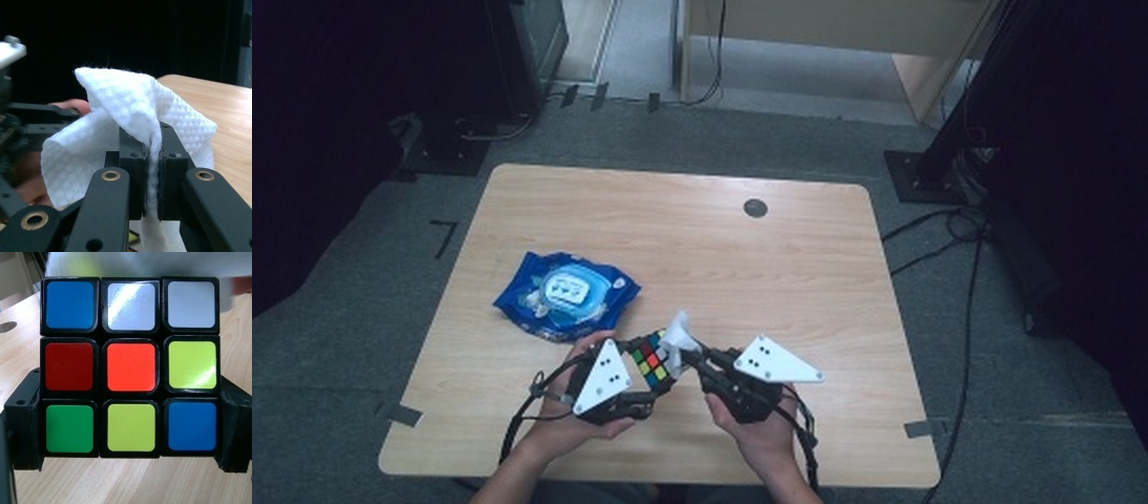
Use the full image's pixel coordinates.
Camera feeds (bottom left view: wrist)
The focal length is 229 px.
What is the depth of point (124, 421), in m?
0.08
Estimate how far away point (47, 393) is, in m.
0.08
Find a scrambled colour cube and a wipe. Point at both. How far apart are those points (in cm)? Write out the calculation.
Scrambled colour cube: pixel (130, 365), depth ≈ 8.0 cm
Wipe: pixel (163, 262), depth ≈ 7.9 cm
Gap in the image plane ≈ 3.7 cm
Depth gap = 8.0 − 7.9 = 0.1 cm
Distance = √(gap in the image plane² + depth gap²) = √(3.7² + 0.1²) = 3.7 cm
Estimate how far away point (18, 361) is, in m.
0.35
